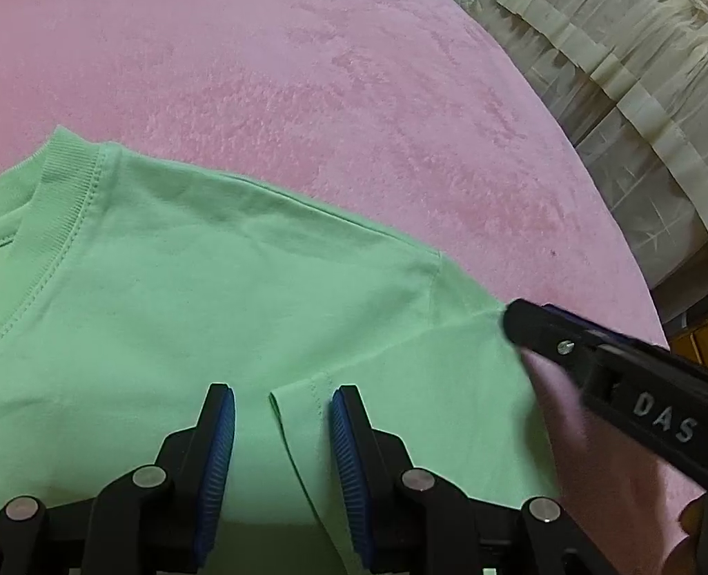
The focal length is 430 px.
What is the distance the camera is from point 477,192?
0.19 m

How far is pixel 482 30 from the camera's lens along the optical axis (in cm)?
32.2

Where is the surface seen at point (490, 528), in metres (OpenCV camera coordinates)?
(0.028, 0.046, 0.070)

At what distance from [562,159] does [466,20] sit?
16.4 cm

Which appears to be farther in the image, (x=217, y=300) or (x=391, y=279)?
(x=391, y=279)

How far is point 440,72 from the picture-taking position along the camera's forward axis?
0.23m

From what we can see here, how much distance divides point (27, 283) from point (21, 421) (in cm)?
3.7

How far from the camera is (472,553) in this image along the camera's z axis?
0.192 ft

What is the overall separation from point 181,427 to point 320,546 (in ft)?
0.15

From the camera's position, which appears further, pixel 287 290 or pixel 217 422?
pixel 287 290

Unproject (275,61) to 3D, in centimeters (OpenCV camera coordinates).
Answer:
(-3.4, -10.8, 18.1)

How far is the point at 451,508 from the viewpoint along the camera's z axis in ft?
0.23

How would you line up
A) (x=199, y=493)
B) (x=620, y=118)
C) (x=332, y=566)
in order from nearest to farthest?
(x=199, y=493), (x=332, y=566), (x=620, y=118)

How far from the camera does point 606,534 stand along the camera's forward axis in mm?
135

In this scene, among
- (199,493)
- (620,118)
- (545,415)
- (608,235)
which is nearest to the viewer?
(199,493)

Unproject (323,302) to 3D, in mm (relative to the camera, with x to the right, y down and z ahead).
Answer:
(-9, 4, 122)

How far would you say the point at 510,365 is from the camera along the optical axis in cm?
14.3

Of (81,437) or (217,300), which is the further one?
(217,300)

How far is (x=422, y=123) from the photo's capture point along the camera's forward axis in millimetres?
196

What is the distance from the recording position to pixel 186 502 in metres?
0.07

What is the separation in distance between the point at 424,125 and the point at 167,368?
0.16 meters

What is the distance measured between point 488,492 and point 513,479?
1.2 cm

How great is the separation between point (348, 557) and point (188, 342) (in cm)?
6.9
